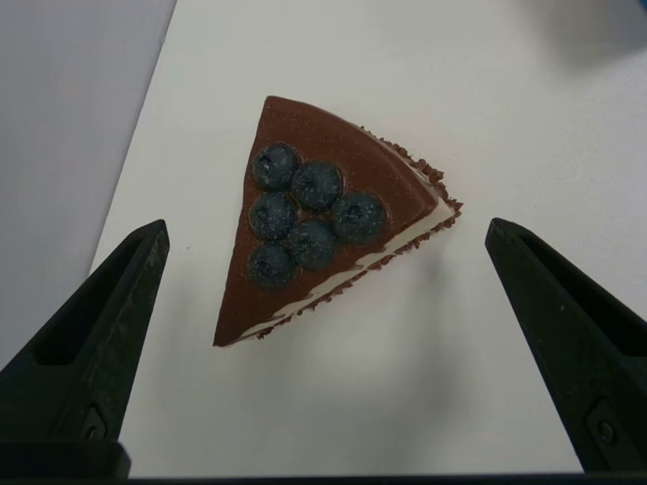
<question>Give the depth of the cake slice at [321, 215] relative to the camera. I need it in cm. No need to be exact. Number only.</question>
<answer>15</answer>
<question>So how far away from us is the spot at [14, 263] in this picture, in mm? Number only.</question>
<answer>189</answer>
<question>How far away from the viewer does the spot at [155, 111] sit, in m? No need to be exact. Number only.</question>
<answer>0.22</answer>
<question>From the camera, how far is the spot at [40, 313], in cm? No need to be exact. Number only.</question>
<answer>21</answer>
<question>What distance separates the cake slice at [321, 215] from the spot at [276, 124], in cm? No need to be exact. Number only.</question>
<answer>4</answer>
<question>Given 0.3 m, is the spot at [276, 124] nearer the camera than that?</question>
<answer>Yes.</answer>
